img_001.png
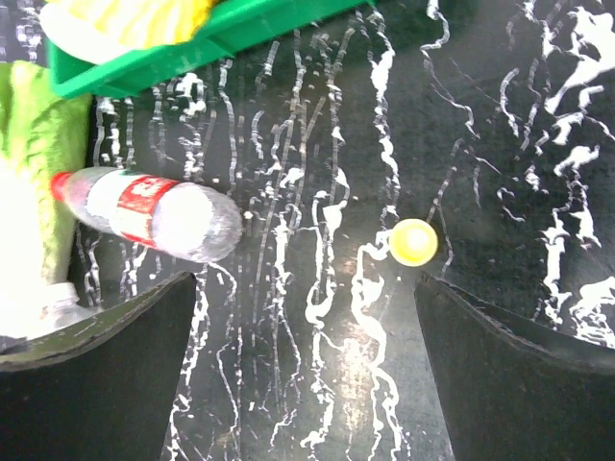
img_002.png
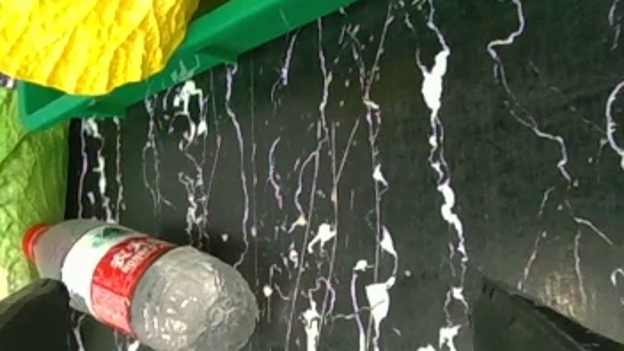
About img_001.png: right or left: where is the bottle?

left

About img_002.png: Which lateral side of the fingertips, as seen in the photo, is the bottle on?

left

